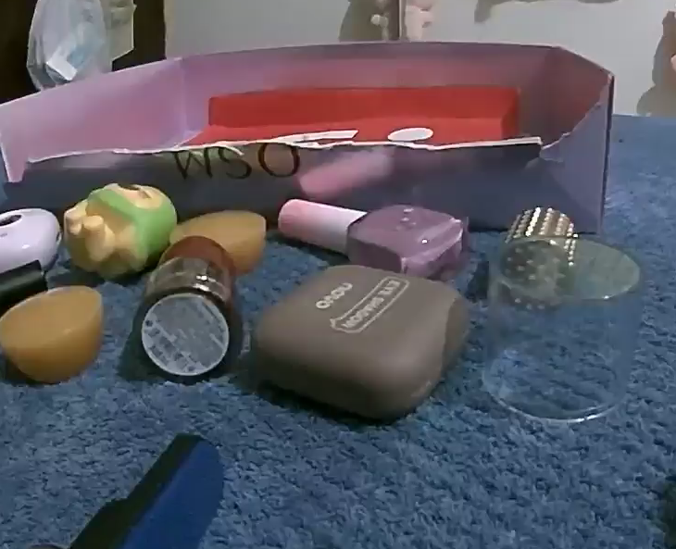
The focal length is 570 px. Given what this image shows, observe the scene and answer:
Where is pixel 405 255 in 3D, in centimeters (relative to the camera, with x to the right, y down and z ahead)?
(2.2, -0.6, 18.3)

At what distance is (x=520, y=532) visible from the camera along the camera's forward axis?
9.6 centimetres

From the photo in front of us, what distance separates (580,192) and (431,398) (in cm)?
12.4

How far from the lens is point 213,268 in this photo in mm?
163

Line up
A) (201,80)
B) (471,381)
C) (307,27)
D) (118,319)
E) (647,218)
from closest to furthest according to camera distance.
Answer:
(471,381) < (118,319) < (647,218) < (201,80) < (307,27)

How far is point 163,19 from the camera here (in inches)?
56.75

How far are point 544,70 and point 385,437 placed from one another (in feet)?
1.139

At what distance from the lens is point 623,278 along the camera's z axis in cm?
11.9

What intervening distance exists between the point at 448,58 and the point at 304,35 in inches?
43.40

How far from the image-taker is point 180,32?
1.465 metres

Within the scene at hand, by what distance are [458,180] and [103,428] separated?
6.16 inches

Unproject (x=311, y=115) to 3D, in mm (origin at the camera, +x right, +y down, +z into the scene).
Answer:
(-24, -125, 440)

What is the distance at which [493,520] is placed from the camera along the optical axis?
0.099 meters

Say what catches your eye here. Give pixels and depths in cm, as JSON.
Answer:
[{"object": "taupe rounded plastic case", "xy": [360, 339], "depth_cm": 13.0}]

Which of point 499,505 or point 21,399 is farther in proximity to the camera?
point 21,399

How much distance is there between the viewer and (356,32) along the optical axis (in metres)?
1.348

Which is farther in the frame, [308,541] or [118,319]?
[118,319]

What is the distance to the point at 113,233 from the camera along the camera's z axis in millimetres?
203
